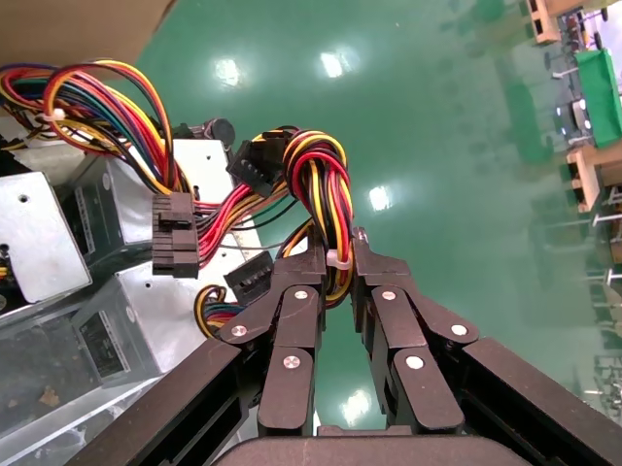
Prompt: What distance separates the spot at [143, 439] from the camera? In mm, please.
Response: 71 millimeters.

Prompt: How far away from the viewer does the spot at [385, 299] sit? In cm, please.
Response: 11.2 centimeters.

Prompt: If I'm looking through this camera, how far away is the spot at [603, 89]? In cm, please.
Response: 489.2 centimeters.

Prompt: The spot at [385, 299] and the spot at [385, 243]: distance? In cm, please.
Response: 206.5 centimeters.

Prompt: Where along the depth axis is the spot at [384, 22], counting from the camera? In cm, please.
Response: 245.0 centimeters.

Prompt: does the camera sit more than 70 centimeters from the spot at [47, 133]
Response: No.

